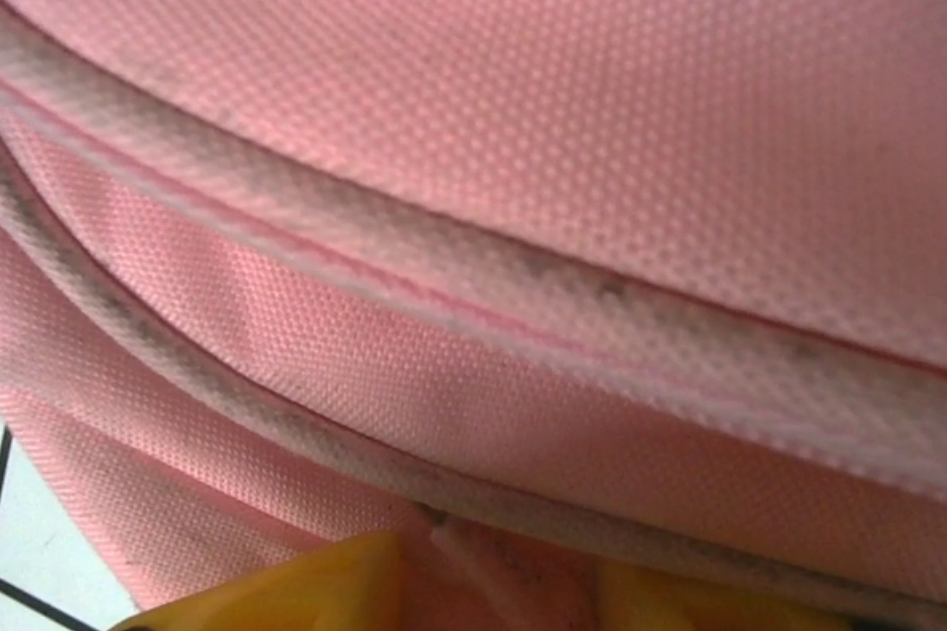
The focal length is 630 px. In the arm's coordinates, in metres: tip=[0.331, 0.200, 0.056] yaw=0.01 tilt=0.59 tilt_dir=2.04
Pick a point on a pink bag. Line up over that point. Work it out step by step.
Pink bag: pixel (584, 247)
Where the gripper would land: (497, 562)
Gap right in the image ≈ 0.019 m
Gap up in the image ≈ 0.038 m
Image right, in the arm's axes = (cos(yaw), sin(yaw)) = (cos(0.01), sin(0.01)) = (1.000, 0.010)
Image up, in the arm's axes = (-sin(yaw), cos(yaw)) = (-0.010, 1.000)
Move = gap right × image right + gap up × image up = 0.019 × (1.000, 0.010) + 0.038 × (-0.010, 1.000) = (0.019, 0.038) m
Target = tip + move = (0.331, 0.200) + (0.019, 0.038) = (0.350, 0.238) m
Length of the move = √(0.019² + 0.038²) = 0.042 m
Already lined up (within 0.02 m)? 0.042 ≥ 0.02, so no
